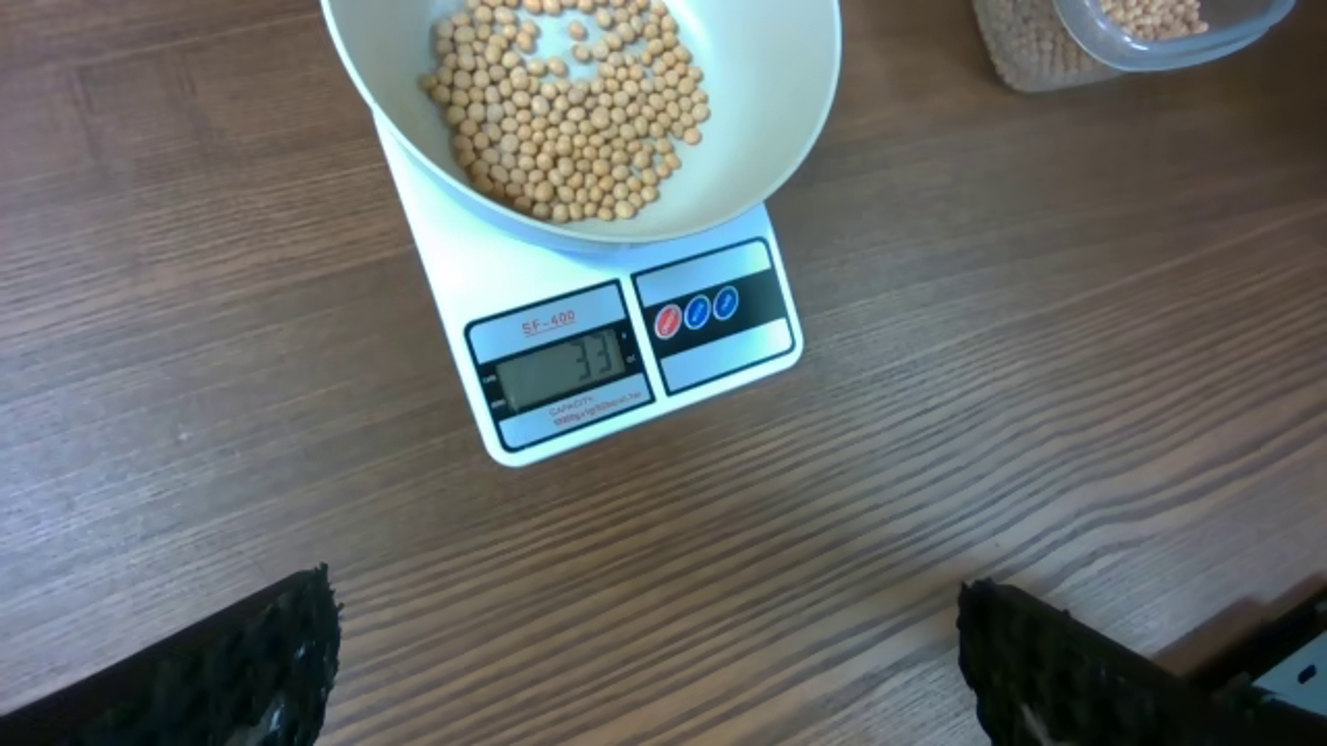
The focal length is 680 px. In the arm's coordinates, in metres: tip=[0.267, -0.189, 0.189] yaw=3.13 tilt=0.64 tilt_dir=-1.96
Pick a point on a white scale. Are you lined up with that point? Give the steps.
White scale: at (602, 338)
Spot straight below the gripper: (538, 512)
Error right in the image ≈ 0.022 m
Error up in the image ≈ 0.074 m
Image right, in the arm's axes = (cos(yaw), sin(yaw)) = (cos(3.13), sin(3.13)) = (-1.000, 0.012)
Image up, in the arm's axes = (-sin(yaw), cos(yaw)) = (-0.012, -1.000)
Move = error right × image right + error up × image up = 0.022 × (-1.000, 0.012) + 0.074 × (-0.012, -1.000) = (-0.023, -0.074) m
Target = tip + move = (0.267, -0.189) + (-0.023, -0.074) = (0.244, -0.263) m
Distance to move = √((-0.023)² + (-0.074)²) = 0.077 m
Lined up (within 0.02 m)? 0.077 ≥ 0.02, so no
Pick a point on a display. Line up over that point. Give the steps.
Display: at (569, 365)
Spot straight below the gripper: (538, 512)
Error right in the image ≈ 0.009 m
Error up in the image ≈ 0.062 m
Image right, in the arm's axes = (cos(yaw), sin(yaw)) = (cos(3.13), sin(3.13)) = (-1.000, 0.012)
Image up, in the arm's axes = (-sin(yaw), cos(yaw)) = (-0.012, -1.000)
Move = error right × image right + error up × image up = 0.009 × (-1.000, 0.012) + 0.062 × (-0.012, -1.000) = (-0.010, -0.062) m
Target = tip + move = (0.267, -0.189) + (-0.010, -0.062) = (0.257, -0.251) m
Distance to move = √((-0.010)² + (-0.062)²) = 0.063 m
Lined up already (within 0.02 m)? 0.063 ≥ 0.02, so no
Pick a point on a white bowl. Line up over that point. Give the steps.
White bowl: at (768, 42)
Spot straight below the gripper: (538, 512)
Error right in the image ≈ 0.077 m
Error up in the image ≈ 0.187 m
Image right, in the arm's axes = (cos(yaw), sin(yaw)) = (cos(3.13), sin(3.13)) = (-1.000, 0.012)
Image up, in the arm's axes = (-sin(yaw), cos(yaw)) = (-0.012, -1.000)
Move = error right × image right + error up × image up = 0.077 × (-1.000, 0.012) + 0.187 × (-0.012, -1.000) = (-0.079, -0.186) m
Target = tip + move = (0.267, -0.189) + (-0.079, -0.186) = (0.188, -0.375) m
Distance to move = √((-0.079)² + (-0.186)²) = 0.202 m
Lined up already (within 0.02 m)? 0.202 ≥ 0.02, so no
